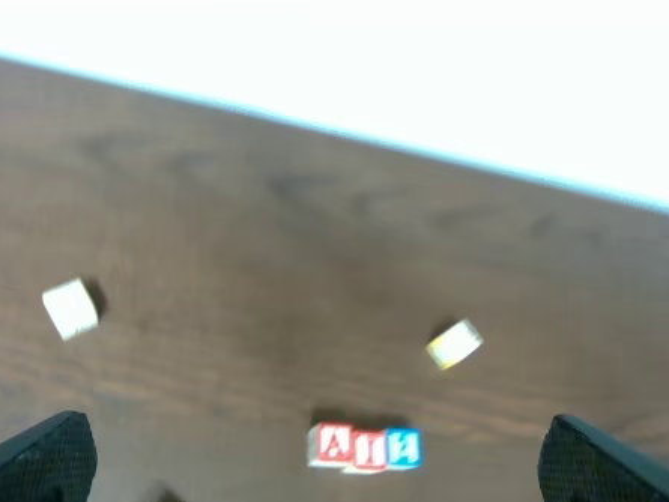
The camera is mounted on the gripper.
Input: What lateral offset separates the block at pixel [331, 436] from the gripper's fingertips?
Output: right 1.4 centimetres
Input: Work out how much the end effector should move sideways and vertically to point at the cube at pixel [405, 444].
A: left 7.6 centimetres; down 23.5 centimetres B: right 7.6 centimetres; up 23.5 centimetres C: right 7.6 centimetres; down 23.5 centimetres D: left 7.6 centimetres; up 23.5 centimetres
Output: C
